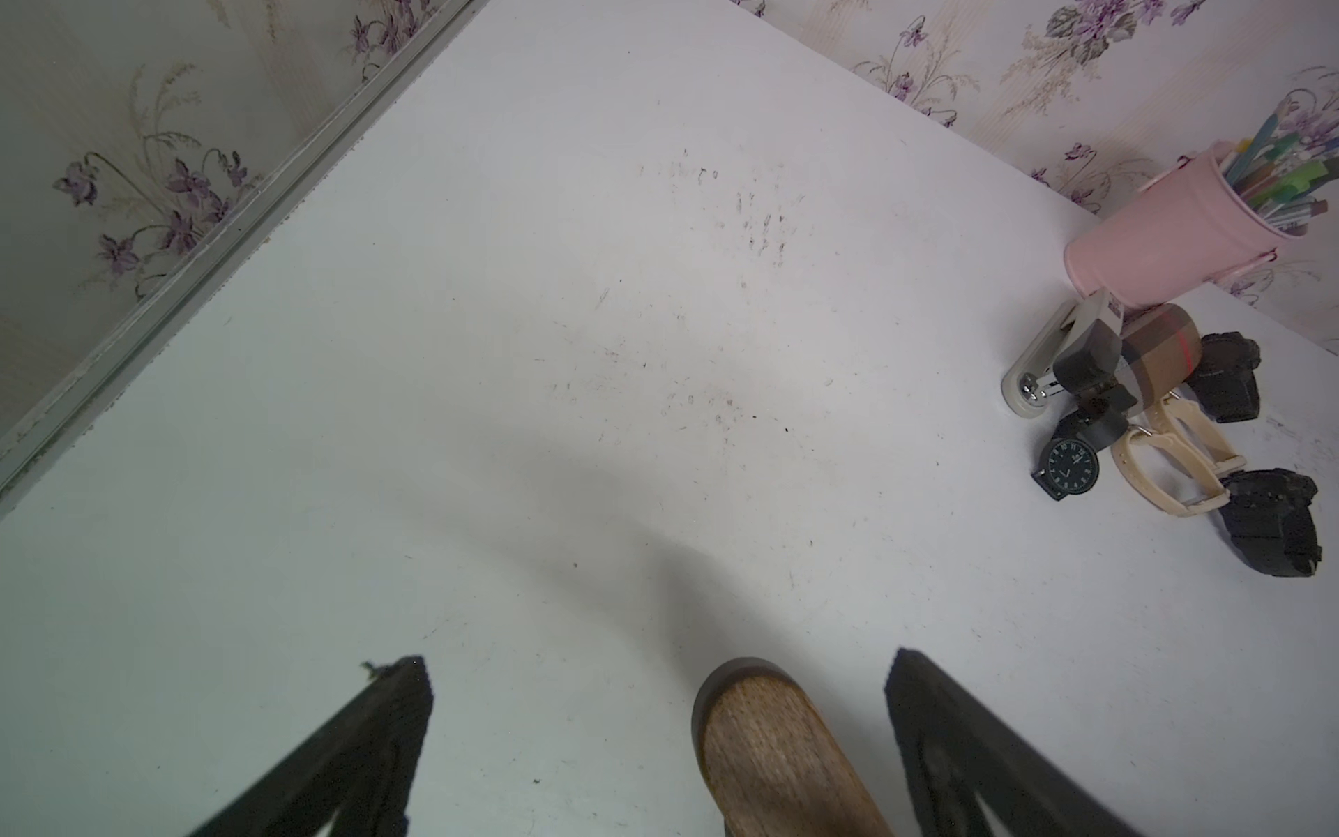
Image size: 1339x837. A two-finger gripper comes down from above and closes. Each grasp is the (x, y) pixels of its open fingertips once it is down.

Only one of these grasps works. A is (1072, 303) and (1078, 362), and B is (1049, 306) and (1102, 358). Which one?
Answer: B

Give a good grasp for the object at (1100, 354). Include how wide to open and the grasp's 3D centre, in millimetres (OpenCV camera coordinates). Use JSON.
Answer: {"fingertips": [[1042, 321], [1098, 396]], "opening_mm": 67, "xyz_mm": [325, -40, 372]}

